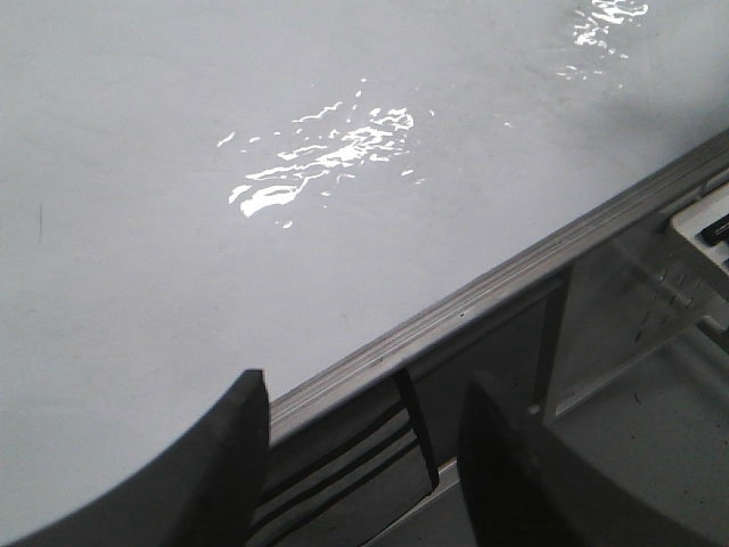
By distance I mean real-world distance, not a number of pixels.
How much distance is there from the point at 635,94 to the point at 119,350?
297 mm

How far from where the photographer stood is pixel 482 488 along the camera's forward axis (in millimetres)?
98

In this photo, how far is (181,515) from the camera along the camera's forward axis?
0.07 metres

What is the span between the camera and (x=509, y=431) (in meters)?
0.09

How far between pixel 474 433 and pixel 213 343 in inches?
7.37

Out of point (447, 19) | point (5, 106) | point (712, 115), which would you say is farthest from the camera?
point (712, 115)

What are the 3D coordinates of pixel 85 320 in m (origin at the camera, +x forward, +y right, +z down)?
(0.248, -0.122, 0.031)

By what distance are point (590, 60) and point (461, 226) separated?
0.11m

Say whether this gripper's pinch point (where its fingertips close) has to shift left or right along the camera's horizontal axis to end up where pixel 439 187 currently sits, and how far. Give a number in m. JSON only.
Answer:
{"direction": "right", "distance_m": 0.038}

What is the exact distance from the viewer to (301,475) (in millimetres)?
412

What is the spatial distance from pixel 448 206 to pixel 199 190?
124 millimetres

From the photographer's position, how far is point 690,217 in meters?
0.47

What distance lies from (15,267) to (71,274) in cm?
2.1

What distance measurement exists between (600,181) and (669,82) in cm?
6.9

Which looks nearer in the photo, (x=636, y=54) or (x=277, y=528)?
(x=636, y=54)

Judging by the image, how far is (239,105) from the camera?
0.840 feet

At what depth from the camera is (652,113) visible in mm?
318

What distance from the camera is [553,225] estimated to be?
0.31m

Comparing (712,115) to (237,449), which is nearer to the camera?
(237,449)

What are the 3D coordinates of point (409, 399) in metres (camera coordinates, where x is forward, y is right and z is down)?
(0.427, 0.034, 0.113)

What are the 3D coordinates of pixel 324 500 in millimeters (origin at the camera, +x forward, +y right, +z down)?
(459, -33, 203)

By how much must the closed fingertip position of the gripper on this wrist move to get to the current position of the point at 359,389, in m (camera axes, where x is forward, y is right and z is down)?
(0.170, -0.003, 0.038)

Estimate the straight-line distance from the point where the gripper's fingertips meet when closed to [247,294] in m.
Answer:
0.16

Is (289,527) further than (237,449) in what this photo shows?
Yes

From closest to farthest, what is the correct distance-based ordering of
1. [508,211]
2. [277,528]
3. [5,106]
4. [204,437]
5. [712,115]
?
[204,437] → [5,106] → [508,211] → [712,115] → [277,528]

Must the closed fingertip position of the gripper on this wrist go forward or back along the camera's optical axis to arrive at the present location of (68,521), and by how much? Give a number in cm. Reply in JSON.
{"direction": "back", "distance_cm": 5.2}

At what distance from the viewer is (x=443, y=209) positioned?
0.954 feet
